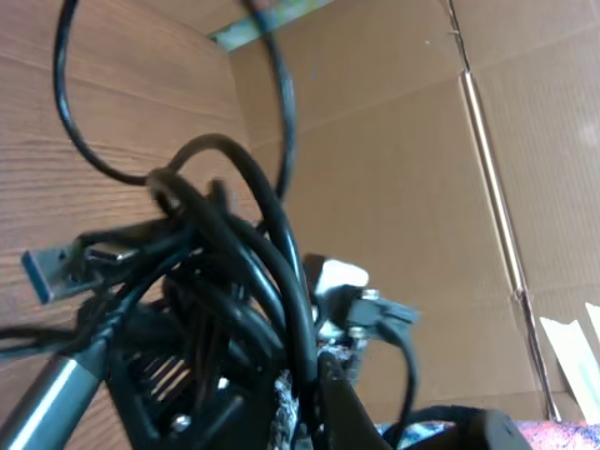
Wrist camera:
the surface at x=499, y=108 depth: 26 inches
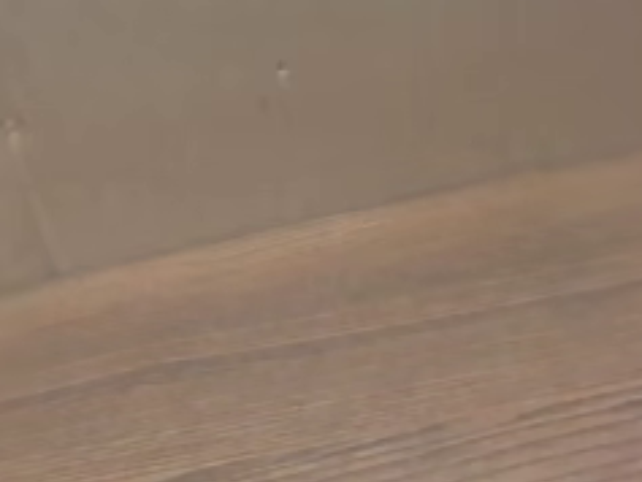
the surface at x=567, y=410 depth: 16 inches
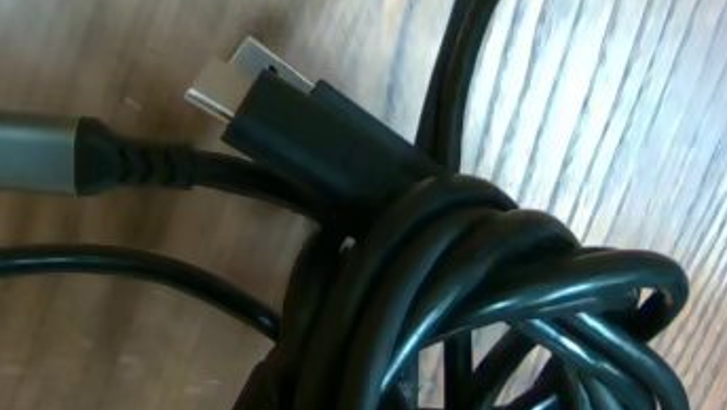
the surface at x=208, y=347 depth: 7 inches
